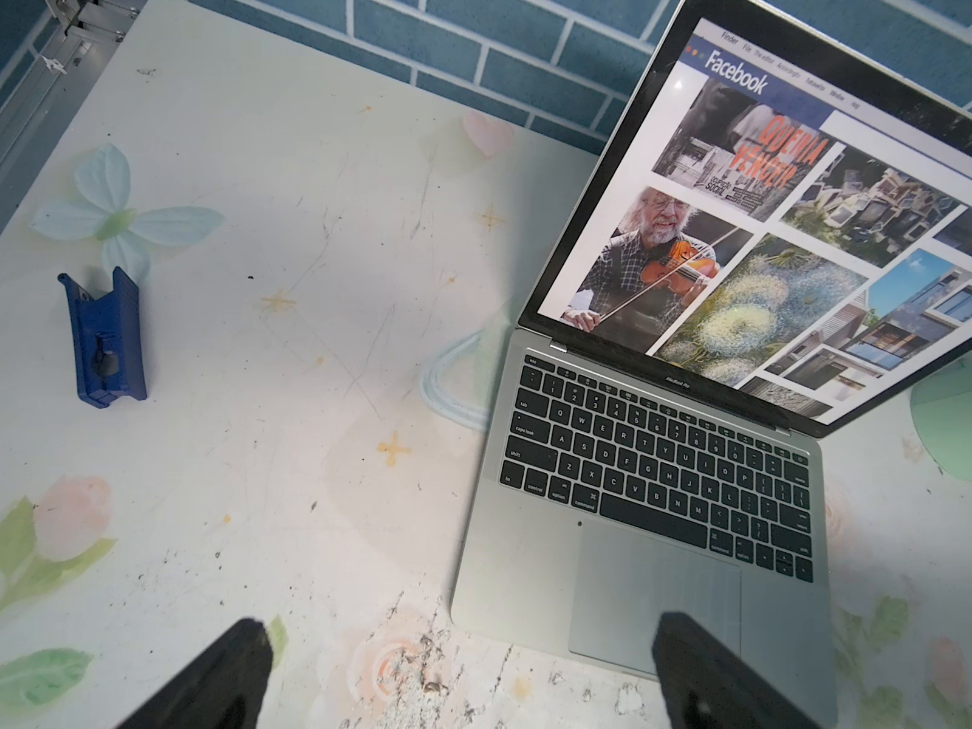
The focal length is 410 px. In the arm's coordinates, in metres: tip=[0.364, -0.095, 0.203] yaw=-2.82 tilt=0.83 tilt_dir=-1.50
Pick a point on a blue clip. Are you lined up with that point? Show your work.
Blue clip: at (106, 341)
Where the gripper would land if it went straight down: (388, 569)
Gap right in the image ≈ -0.183 m
Gap up in the image ≈ 0.128 m
Image right, in the arm's axes = (cos(yaw), sin(yaw)) = (cos(-2.82), sin(-2.82)) = (-0.949, -0.316)
Image up, in the arm's axes = (-sin(yaw), cos(yaw)) = (0.316, -0.949)
Move = gap right × image right + gap up × image up = -0.183 × (-0.949, -0.316) + 0.128 × (0.316, -0.949) = (0.214, -0.064) m
Target = tip + move = (0.364, -0.095) + (0.214, -0.064) = (0.578, -0.159) m
Length of the move = √(0.214² + (-0.064)²) = 0.223 m
Lined up (within 0.02 m)? 0.223 ≥ 0.02, so no
